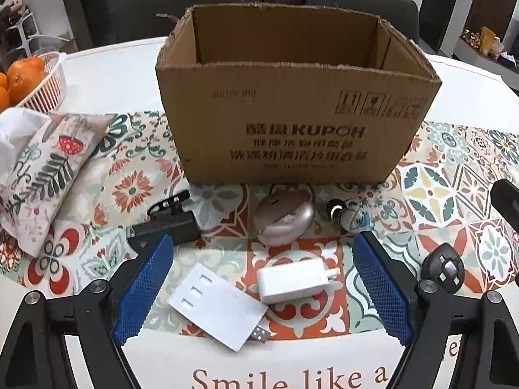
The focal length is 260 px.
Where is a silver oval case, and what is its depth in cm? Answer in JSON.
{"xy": [285, 218], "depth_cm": 22.6}
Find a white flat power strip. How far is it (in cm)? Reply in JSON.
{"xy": [217, 310], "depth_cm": 18.6}
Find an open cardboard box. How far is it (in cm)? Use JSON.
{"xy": [295, 106], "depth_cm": 18.9}
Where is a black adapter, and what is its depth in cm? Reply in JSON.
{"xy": [167, 226], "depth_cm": 22.0}
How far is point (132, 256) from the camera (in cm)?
22.6
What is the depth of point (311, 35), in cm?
27.9
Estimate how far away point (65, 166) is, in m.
0.250
